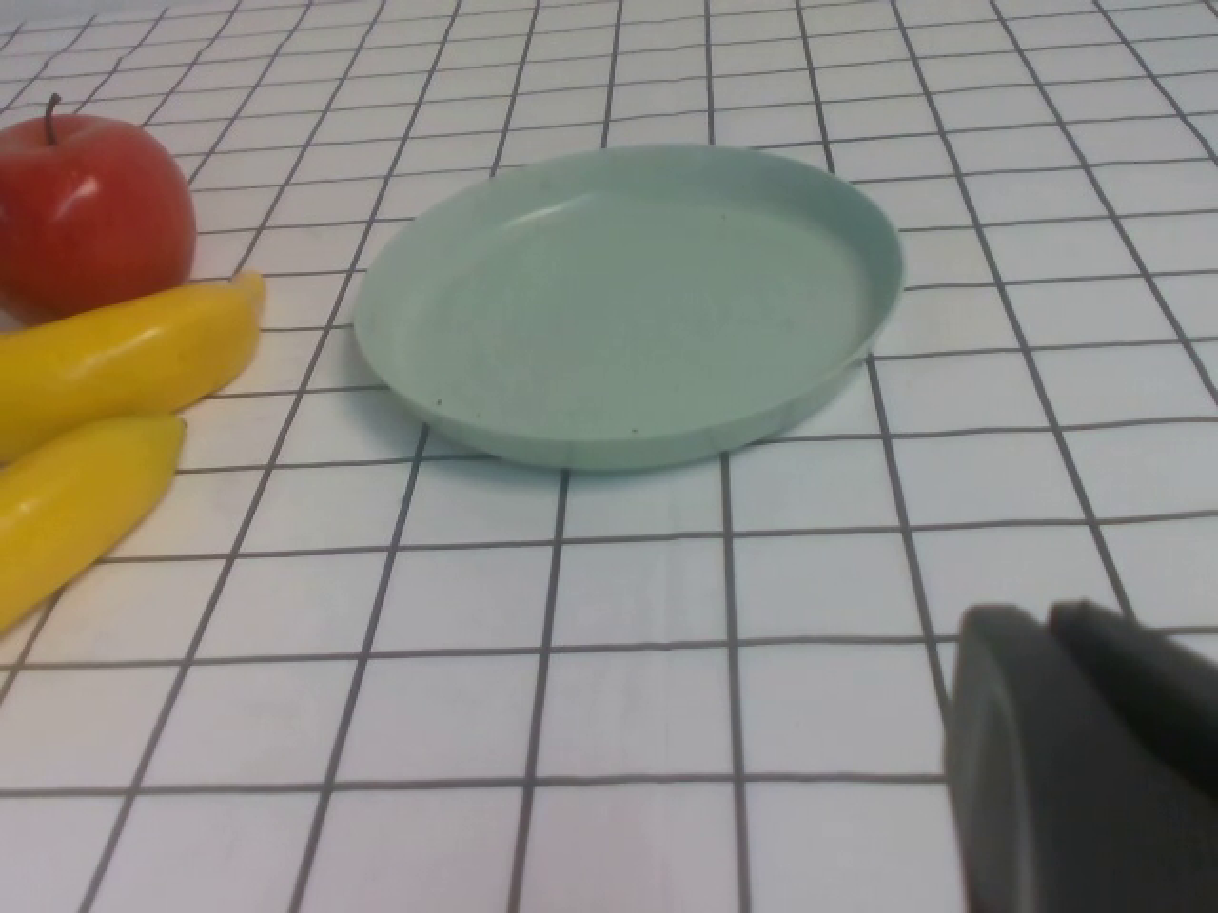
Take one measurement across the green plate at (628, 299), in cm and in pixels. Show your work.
Real size: about 18.7 cm
Opposite edges: (354, 308), (891, 308)
Size in the image = 891 - 354 = 537 px
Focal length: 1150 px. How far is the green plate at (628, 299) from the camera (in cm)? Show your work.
Depth = focal length * real size / size in the image = 1150 * 18.7 / 537 = 40.0 cm
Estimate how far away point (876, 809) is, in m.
0.259
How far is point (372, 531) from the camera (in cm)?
34.7
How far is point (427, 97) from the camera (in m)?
0.627
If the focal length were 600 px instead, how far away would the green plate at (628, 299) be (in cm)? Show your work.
Depth = focal length * real size / size in the image = 600 * 18.7 / 537 = 20.9 cm
